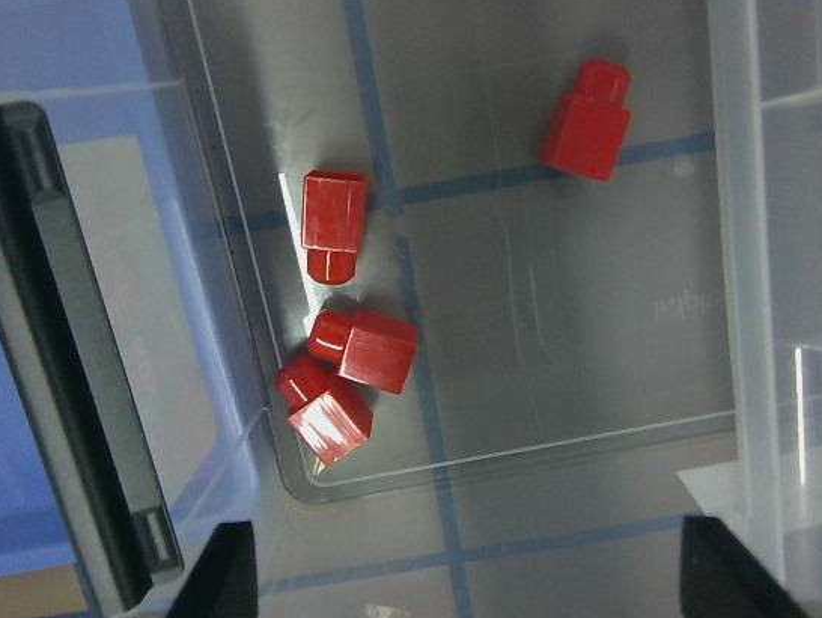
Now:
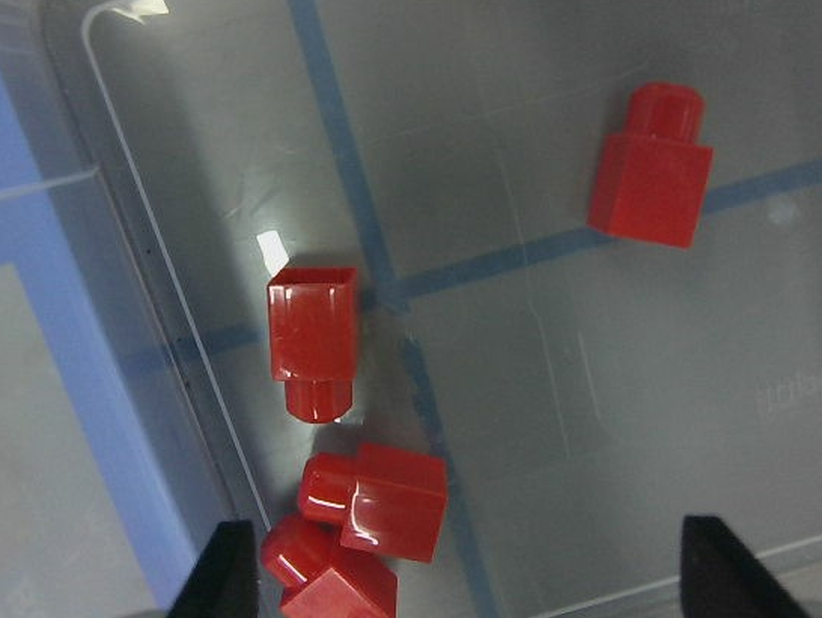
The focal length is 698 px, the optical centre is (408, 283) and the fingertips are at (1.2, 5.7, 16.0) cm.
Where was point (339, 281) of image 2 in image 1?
[356, 180]
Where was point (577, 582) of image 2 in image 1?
[508, 433]
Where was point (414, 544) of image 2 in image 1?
[389, 380]
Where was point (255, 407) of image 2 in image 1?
[280, 274]
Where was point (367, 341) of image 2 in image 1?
[369, 233]
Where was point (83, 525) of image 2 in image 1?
[169, 321]
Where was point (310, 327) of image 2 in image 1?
[332, 211]
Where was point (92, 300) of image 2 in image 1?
[174, 178]
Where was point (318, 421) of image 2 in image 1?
[329, 282]
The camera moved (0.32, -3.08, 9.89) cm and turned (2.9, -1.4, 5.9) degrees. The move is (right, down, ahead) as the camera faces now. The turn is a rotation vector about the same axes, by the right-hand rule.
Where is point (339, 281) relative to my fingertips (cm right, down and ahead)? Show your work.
In image 1: (356, 180)
Lens distortion: small
Without the rotation = (356, 180) rotated by (-2.9, 1.4, -5.9) degrees = (365, 221)
Disparity in y = 221 − 281 = -60 px
Pixels from centre = 221 − 283 = -62 px
Depth = (focal length × move down − pixels from centre × move ahead) / disparity = (698 × (-3.08) − (-62) × 9.89) / (-60) = (-2149.84 − (-613.18)) / (-60) = -1536.66 / (-60) = 25.6 cm
Right of the camera = (x − centre x) × depth / focal length = (339 − 408) × 25.6 / 698 = -2.5 cm
Down from the camera = (y − centre y) × depth / focal length = (281 − 283) × 25.6 / 698 = -0.1 cm
Offset = (right, down, depth) − fingertips = (-2.5, -0.1, 25.6) − (1.2, 5.7, 16.0) = (-3.7, -5.8, 9.6) cm
Between the fingers? no
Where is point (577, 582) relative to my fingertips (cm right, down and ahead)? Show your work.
In image 1: (508, 433)
Lens distortion: small
Without the rotation = (508, 433) rotated by (-2.9, 1.4, -5.9) degrees = (544, 459)
Disparity in y = 459 − 582 = -123 px
Pixels from centre = 459 − 283 = 176 px
Depth = (focal length × move down − pixels from centre × move ahead) / disparity = (698 × (-3.08) − 176 × 9.89) / (-123) = (-2149.84 − 1740.64) / (-123) = -3890.48 / (-123) = 31.6 cm
Right of the camera = (x − centre x) × depth / focal length = (577 − 408) × 31.6 / 698 = 7.7 cm
Down from the camera = (y − centre y) × depth / focal length = (582 − 283) × 31.6 / 698 = 13.5 cm
Offset = (right, down, depth) − fingertips = (7.7, 13.5, 31.6) − (1.2, 5.7, 16.0) = (6.5, 7.8, 15.6) cm
Between the fingers? no
